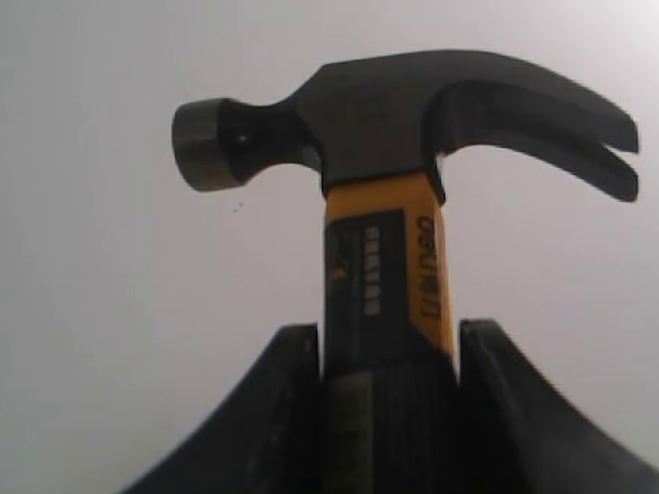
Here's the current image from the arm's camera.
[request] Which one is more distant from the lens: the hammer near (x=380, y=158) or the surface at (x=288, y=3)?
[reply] The surface at (x=288, y=3).
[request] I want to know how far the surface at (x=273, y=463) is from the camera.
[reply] Around 8.0 centimeters.
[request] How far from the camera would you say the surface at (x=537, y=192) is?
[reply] Around 71.9 centimeters.
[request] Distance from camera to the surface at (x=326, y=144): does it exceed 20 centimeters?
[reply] No.
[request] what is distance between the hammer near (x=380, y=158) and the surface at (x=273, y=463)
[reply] Around 6.1 centimeters.
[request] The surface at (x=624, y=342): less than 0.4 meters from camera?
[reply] No.
